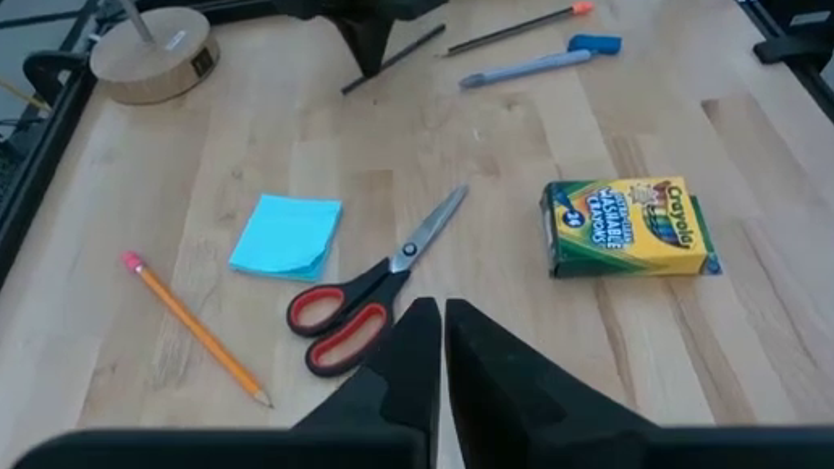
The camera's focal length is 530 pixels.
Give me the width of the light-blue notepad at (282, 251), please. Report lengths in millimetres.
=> 78 millimetres
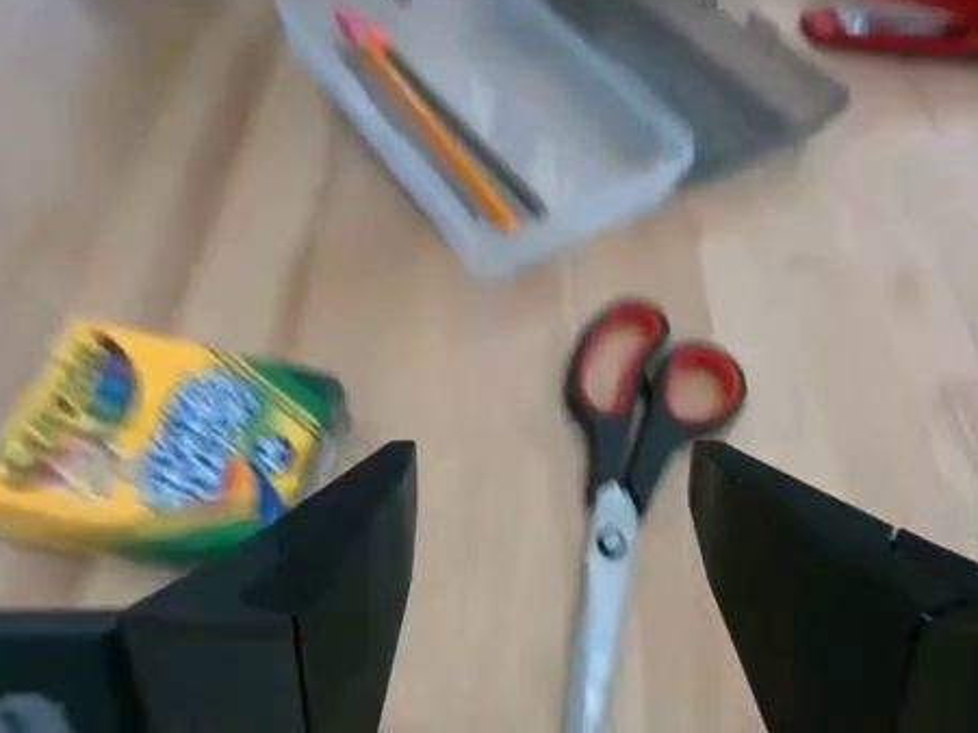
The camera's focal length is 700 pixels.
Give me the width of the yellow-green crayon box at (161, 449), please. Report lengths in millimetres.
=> 99 millimetres
